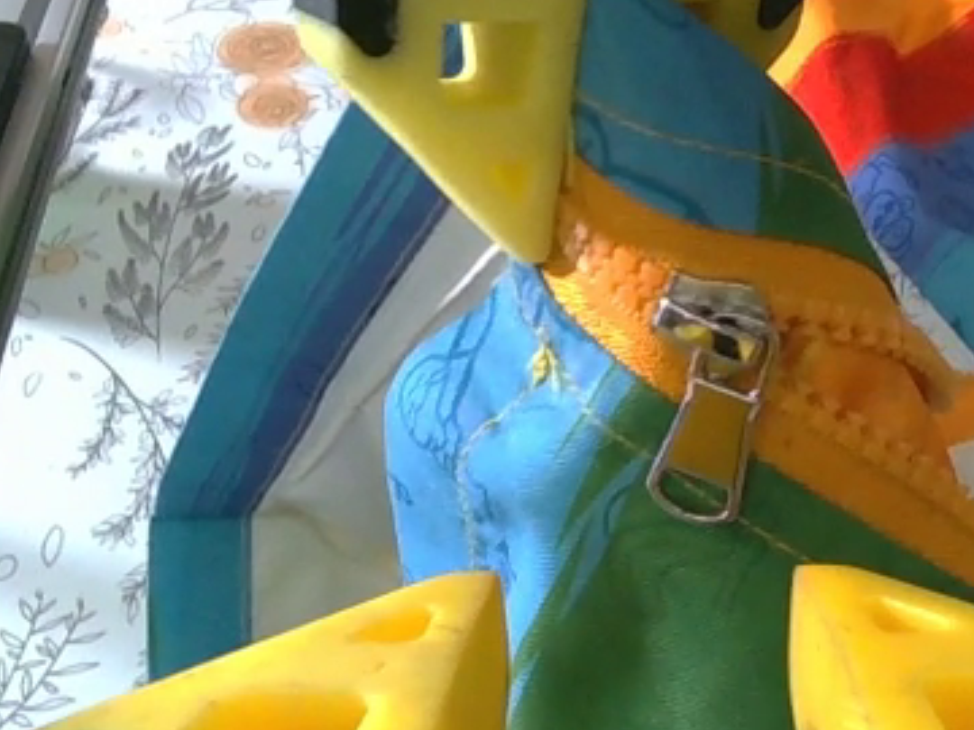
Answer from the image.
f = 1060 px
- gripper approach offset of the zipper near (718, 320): 20 millimetres
